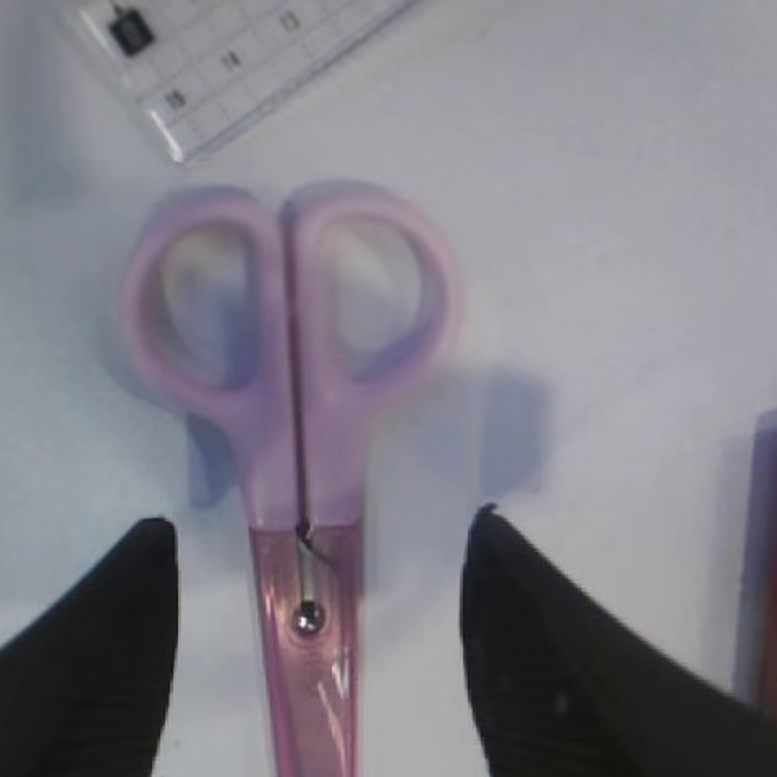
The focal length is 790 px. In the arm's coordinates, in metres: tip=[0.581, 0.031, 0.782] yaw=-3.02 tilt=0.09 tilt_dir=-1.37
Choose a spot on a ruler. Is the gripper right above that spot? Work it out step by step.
Ruler: at (233, 55)
Spot straight below the gripper: (320, 531)
Offset right in the picture ≈ -0.013 m
Offset up in the picture ≈ 0.074 m
Picture right, in the arm's axes = (cos(yaw), sin(yaw)) = (cos(-3.02), sin(-3.02)) = (-0.993, -0.121)
Picture up, in the arm's axes = (-sin(yaw), cos(yaw)) = (0.121, -0.993)
Move = offset right · picture right + offset up · picture up = -0.013 · (-0.993, -0.121) + 0.074 · (0.121, -0.993) = (0.022, -0.072) m
New position = tip + move = (0.581, 0.031) + (0.022, -0.072) = (0.603, -0.041) m
Length of the move = √(0.022² + (-0.072)²) = 0.075 m
Lined up (within 0.02 m)? 0.075 ≥ 0.02, so no
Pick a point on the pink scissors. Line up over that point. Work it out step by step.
Pink scissors: at (292, 374)
Spot straight below the gripper: (320, 531)
Offset right in the picture ≈ -0.005 m
Offset up in the picture ≈ 0.027 m
Picture right, in the arm's axes = (cos(yaw), sin(yaw)) = (cos(-3.02), sin(-3.02)) = (-0.993, -0.121)
Picture up, in the arm's axes = (-sin(yaw), cos(yaw)) = (0.121, -0.993)
Move = offset right · picture right + offset up · picture up = -0.005 · (-0.993, -0.121) + 0.027 · (0.121, -0.993) = (0.008, -0.026) m
New position = tip + move = (0.581, 0.031) + (0.008, -0.026) = (0.589, 0.005) m
Length of the move = √(0.008² + (-0.026)²) = 0.027 m
Already lined up (within 0.02 m)? 0.027 ≥ 0.02, so no
